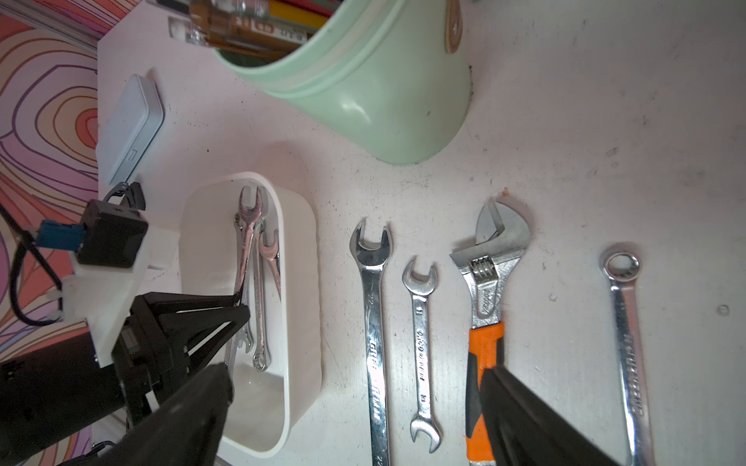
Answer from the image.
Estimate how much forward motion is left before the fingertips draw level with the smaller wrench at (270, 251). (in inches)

8.3 in in the pointing direction.

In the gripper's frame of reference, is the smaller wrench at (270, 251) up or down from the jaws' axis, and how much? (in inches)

It's 2.8 in down in the gripper's frame.

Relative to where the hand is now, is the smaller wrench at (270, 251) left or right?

The smaller wrench at (270, 251)? left.

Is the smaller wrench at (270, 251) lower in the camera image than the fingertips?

No.

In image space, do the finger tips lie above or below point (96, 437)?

In the image, the finger tips are above point (96, 437).

